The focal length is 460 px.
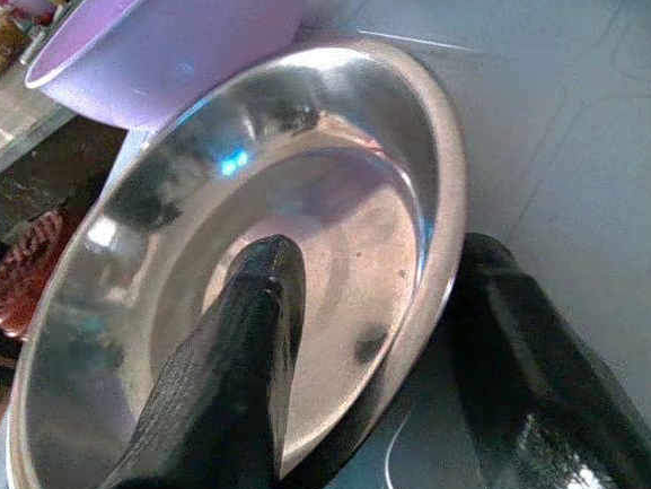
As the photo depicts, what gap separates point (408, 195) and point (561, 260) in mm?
46

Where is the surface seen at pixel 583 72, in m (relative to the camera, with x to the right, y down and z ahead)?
(0.064, -0.043, 0.109)

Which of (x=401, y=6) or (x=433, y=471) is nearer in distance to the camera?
(x=433, y=471)

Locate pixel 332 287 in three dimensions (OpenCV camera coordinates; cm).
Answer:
(0.2, 1.2, 13.0)

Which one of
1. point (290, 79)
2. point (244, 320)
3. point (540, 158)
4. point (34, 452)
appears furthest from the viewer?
point (290, 79)

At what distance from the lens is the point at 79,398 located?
5.99 inches

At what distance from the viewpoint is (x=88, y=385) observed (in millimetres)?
157

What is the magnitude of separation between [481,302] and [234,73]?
0.135m

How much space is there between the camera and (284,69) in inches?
6.12

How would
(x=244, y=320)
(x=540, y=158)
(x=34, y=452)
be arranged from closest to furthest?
1. (x=244, y=320)
2. (x=540, y=158)
3. (x=34, y=452)

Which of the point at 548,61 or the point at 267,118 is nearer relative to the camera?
the point at 548,61

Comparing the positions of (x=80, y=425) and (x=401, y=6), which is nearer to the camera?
(x=80, y=425)

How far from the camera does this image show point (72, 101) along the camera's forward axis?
6.48 inches

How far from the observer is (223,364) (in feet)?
0.200

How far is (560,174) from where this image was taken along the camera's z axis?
10.0 cm

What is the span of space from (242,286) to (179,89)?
0.107 metres

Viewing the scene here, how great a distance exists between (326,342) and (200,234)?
8.4 centimetres

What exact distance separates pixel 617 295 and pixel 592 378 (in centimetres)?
2.7

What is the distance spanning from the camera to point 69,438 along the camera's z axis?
139mm

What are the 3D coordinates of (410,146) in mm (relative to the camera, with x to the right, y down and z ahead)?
(23, -27, 123)

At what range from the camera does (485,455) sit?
0.074 m

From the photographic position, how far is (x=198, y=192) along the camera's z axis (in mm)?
184

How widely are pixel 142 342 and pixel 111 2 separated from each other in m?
0.181
